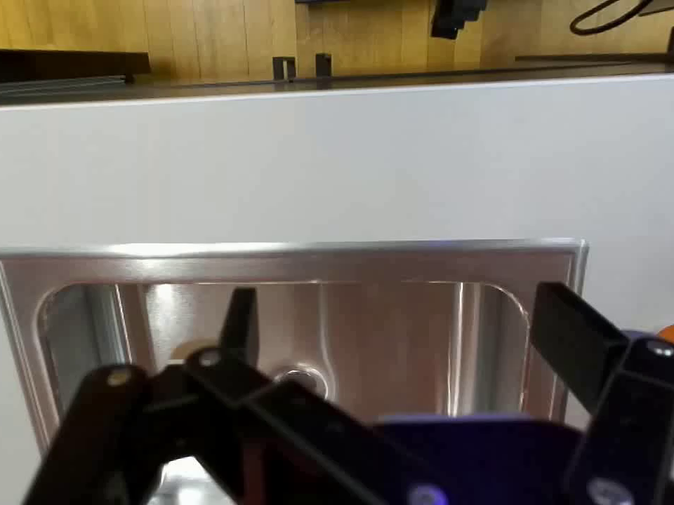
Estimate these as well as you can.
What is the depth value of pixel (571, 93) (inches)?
The camera is 14.6 inches from pixel (571, 93).

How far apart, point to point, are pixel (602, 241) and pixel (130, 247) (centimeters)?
The distance is about 36.9 centimeters.

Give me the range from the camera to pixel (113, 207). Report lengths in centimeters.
It's 41.3 centimeters away.

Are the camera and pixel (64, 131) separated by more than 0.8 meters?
nope

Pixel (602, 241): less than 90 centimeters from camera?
yep

